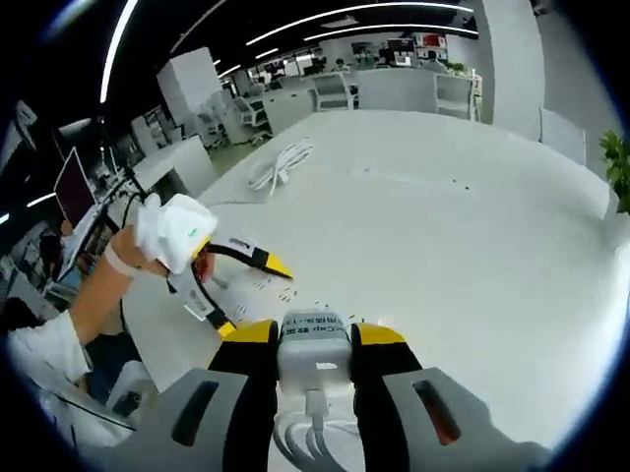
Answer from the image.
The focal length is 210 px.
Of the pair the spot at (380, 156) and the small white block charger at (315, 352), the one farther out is the spot at (380, 156).
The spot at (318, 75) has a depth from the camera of 188.4 centimetres.
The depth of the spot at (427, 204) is 33.4 centimetres.
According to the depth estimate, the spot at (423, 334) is 19.6 centimetres from the camera.
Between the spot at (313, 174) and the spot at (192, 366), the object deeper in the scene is the spot at (313, 174).
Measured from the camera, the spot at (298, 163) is 54.5 centimetres away.
